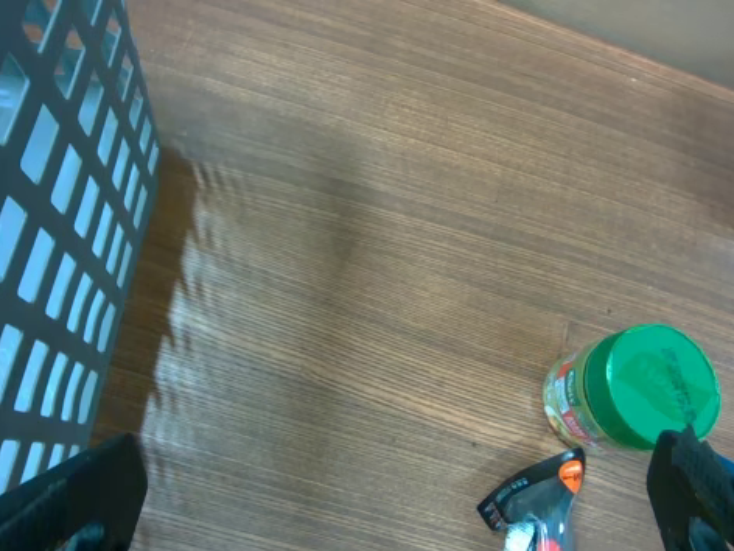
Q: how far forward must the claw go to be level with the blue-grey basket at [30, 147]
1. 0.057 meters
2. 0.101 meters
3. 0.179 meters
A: 2
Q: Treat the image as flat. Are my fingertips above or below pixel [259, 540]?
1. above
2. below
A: 1
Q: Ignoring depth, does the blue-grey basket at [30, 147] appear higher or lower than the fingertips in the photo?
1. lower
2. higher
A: 2
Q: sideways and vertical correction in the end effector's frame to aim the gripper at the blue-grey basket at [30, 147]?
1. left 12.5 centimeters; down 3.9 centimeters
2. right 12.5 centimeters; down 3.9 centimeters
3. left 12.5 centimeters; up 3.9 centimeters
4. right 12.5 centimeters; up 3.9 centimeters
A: 3
